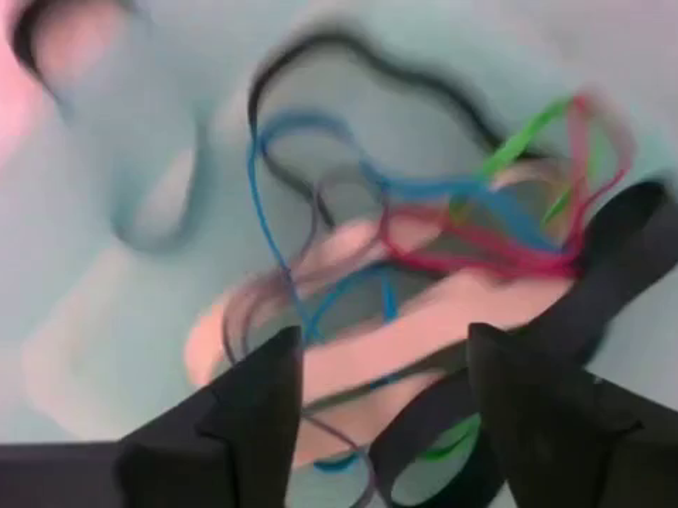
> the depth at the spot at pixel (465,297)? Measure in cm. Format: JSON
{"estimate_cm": 14.5}
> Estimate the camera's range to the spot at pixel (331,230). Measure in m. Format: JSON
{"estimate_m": 0.189}
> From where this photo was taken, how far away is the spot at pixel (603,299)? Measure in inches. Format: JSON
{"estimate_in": 5.6}
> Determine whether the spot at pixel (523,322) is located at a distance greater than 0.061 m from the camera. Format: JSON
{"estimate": true}
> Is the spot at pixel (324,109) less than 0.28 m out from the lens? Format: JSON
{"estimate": true}
